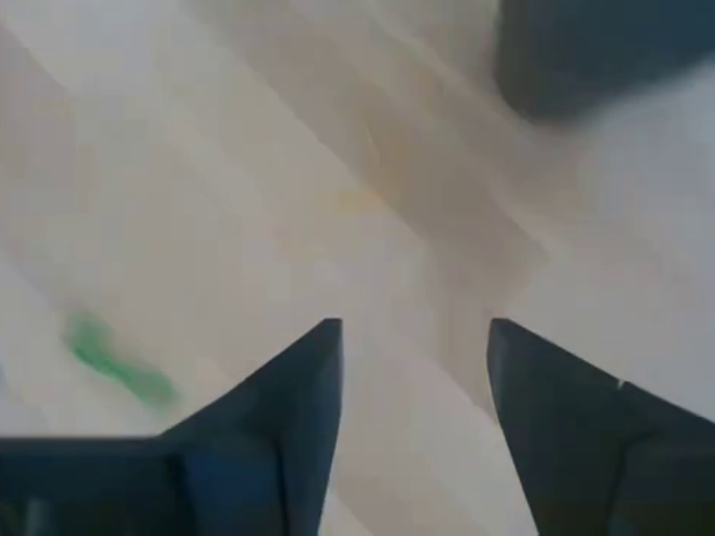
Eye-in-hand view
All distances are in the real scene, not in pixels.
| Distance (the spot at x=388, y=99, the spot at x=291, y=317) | 15.0 cm. |
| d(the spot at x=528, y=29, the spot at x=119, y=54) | 25.2 cm. |
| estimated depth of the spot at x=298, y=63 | 31.0 cm. |
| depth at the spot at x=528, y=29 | 23.0 cm. |
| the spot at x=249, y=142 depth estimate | 30.4 cm. |
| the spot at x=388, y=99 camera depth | 30.6 cm. |
